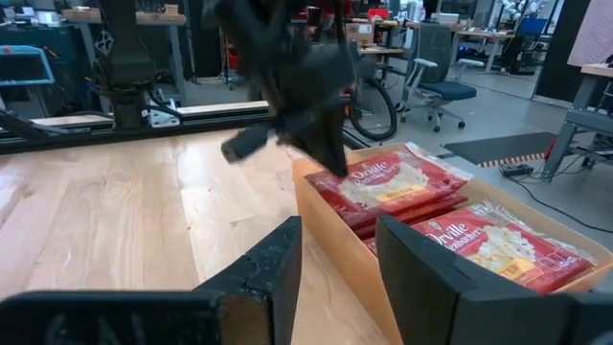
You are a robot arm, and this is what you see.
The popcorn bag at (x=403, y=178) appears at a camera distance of 36.1 cm.
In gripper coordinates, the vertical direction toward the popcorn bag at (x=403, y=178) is down.
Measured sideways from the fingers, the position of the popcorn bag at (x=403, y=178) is 10.1 cm right.
